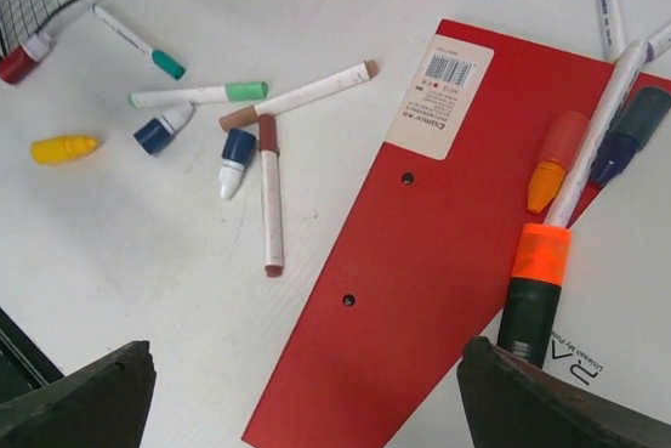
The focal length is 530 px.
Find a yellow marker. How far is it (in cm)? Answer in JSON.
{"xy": [53, 151], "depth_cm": 43.6}
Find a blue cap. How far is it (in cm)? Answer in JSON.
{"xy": [239, 146], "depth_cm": 37.8}
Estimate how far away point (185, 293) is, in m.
0.390
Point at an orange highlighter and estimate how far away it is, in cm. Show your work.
Location: (561, 145)
Opposite edges: (532, 211), (575, 112)
Size in the image = sqrt((575 - 532)**2 + (211 - 112)**2) = 108 px
Physical size ~ 6.1 cm
Distance = focal length * physical size / size in the image = 530 * 6.1 / 108 = 29.9 cm
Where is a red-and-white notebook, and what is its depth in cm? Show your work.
Location: (407, 294)
Opposite edges: (347, 218), (504, 293)
Size in the image = sqrt((504 - 347)**2 + (293 - 218)**2) = 174 px
Physical size ~ 10.6 cm
Distance = focal length * physical size / size in the image = 530 * 10.6 / 174 = 32.3 cm
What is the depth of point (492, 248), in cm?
31.1
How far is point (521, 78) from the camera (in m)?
0.323
